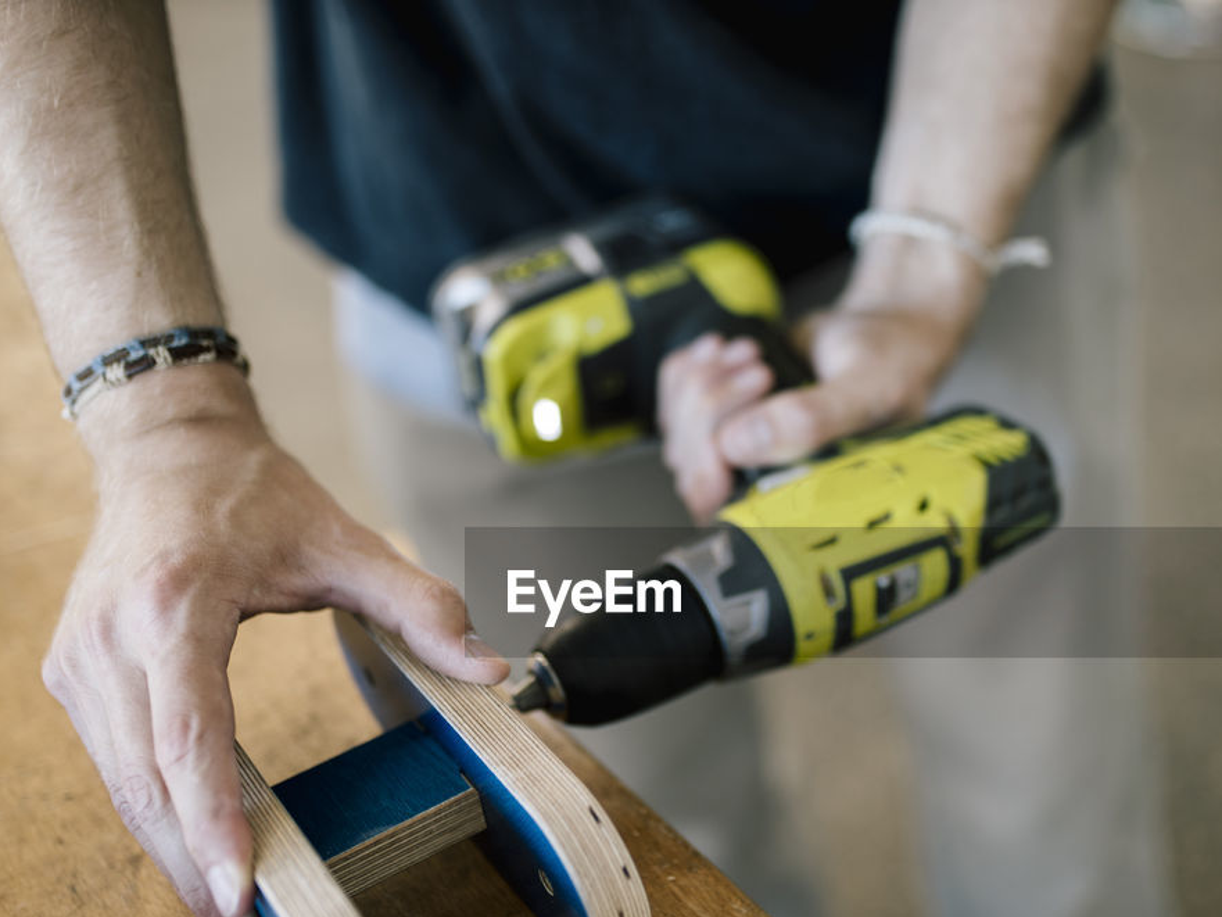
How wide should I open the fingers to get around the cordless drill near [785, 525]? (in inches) 8.1 inches.
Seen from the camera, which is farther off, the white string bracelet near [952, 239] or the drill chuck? The white string bracelet.
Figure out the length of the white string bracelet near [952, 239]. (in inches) 3.3 inches.
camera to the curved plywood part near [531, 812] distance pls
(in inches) 18.7 inches.
